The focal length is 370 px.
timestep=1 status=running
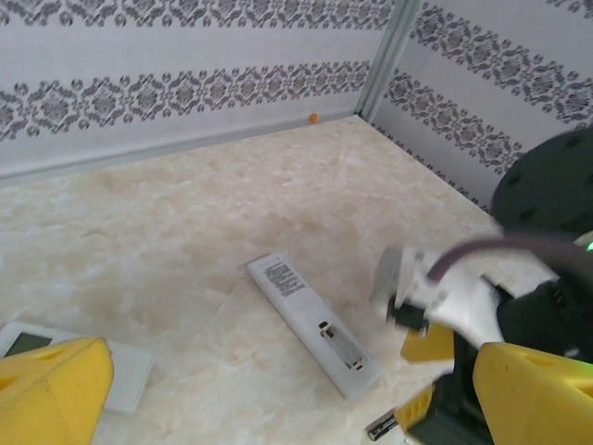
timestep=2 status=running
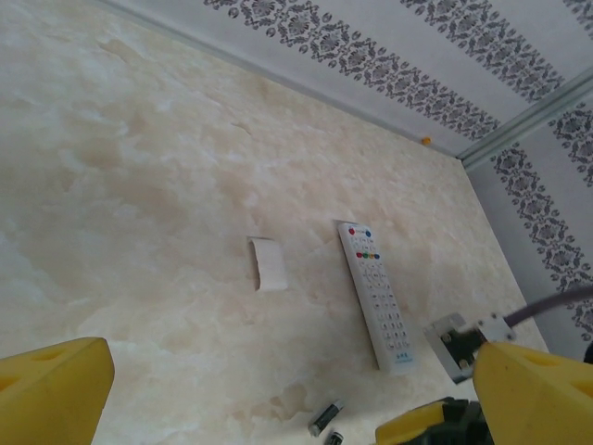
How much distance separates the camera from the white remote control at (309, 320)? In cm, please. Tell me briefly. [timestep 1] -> 38.8 centimetres or so.
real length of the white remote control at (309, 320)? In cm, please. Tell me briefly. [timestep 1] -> Approximately 18.5 centimetres.
